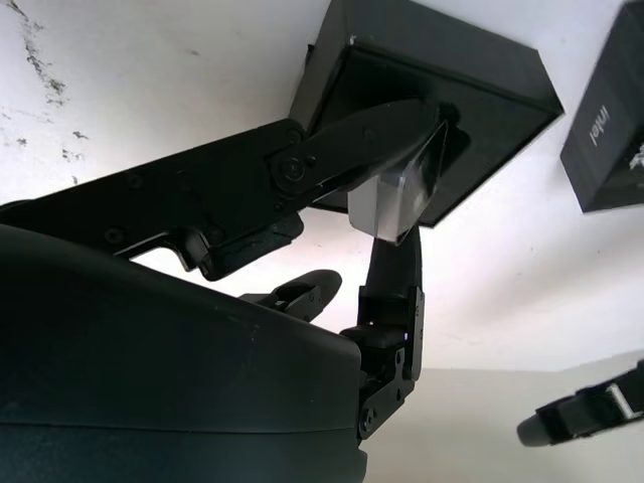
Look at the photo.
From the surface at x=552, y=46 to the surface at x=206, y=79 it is 15 cm.
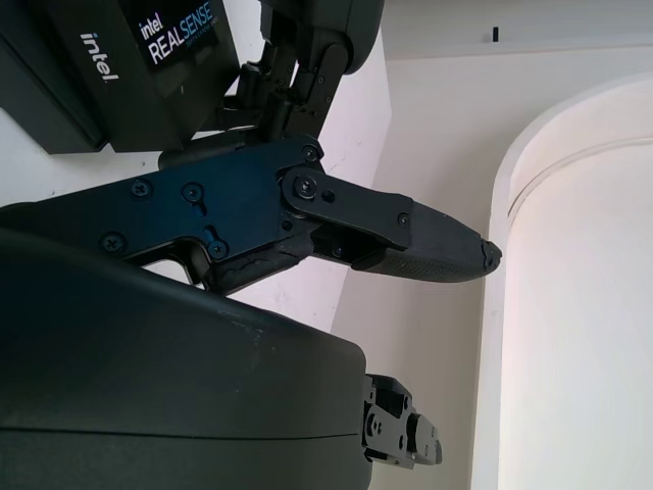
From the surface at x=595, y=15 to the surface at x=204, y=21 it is 143 cm.
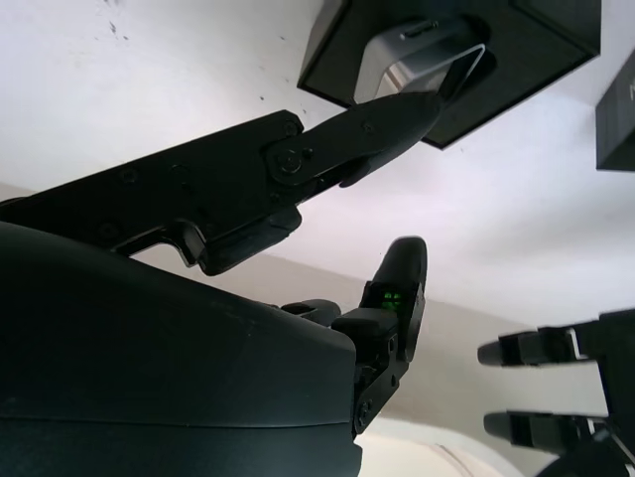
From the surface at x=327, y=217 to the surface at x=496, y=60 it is 32 cm.
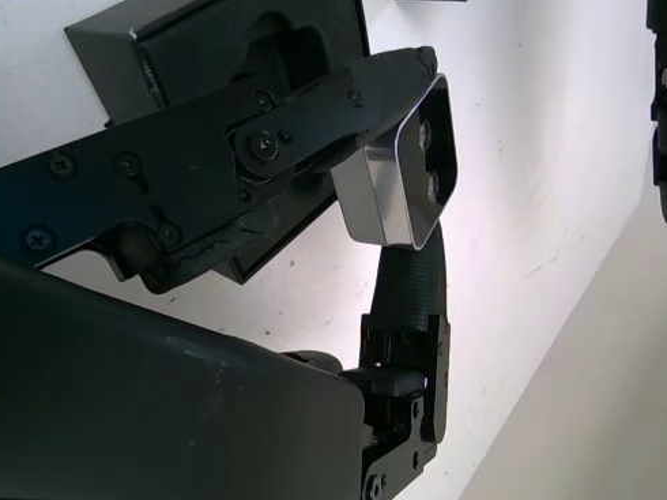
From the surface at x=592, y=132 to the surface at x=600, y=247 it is 23 cm.
